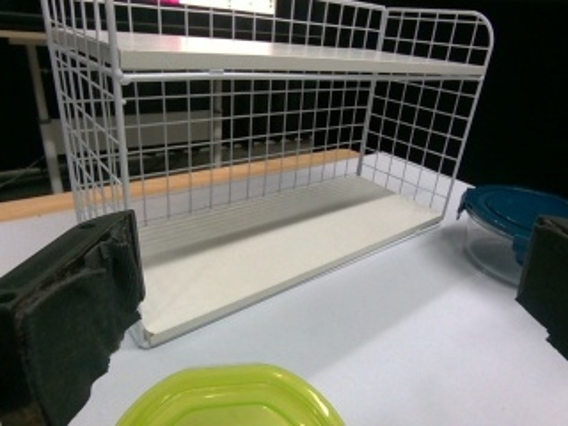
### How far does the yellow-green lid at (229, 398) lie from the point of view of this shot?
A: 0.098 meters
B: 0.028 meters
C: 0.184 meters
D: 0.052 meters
C: 0.184 meters

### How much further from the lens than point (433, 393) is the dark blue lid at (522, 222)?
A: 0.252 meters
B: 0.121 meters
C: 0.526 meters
B: 0.121 meters

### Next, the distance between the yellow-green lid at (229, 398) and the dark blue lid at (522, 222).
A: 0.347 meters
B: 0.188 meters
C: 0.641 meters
A: 0.347 meters

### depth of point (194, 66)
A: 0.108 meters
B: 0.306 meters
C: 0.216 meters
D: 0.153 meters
C: 0.216 meters

